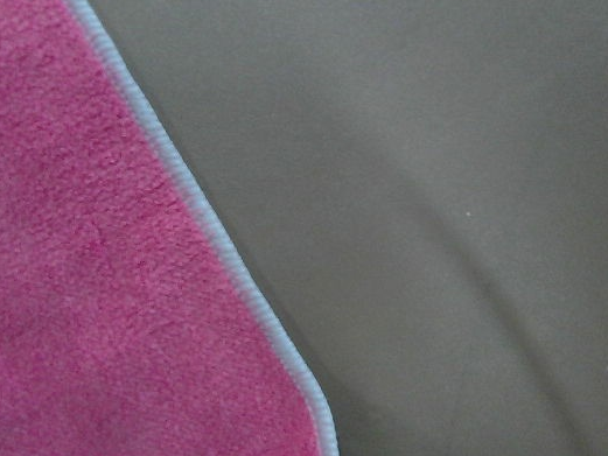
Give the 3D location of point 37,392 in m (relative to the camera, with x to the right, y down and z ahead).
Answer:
(-0.081, 0.050, 0.164)

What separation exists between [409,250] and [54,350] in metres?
0.114

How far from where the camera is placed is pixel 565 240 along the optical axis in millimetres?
171

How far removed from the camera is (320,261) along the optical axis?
17.0cm

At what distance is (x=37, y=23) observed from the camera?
163 millimetres

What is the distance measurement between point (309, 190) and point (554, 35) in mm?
91

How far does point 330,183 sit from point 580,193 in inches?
3.09

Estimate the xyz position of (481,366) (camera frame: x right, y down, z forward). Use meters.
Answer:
(0.056, 0.044, 0.171)

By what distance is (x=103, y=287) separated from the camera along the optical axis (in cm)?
16.4

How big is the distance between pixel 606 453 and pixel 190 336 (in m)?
0.136

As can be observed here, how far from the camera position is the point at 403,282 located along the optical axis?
0.170 meters

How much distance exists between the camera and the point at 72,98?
163 millimetres

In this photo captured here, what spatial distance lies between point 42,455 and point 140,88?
4.63 inches

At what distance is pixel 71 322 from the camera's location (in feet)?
0.538

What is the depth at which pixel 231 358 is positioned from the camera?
0.542 ft

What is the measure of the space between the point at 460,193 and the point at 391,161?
0.078 ft

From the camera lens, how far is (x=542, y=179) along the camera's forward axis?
6.72 inches

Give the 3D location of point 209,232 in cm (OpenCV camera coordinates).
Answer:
(-2.9, 0.1, 16.5)
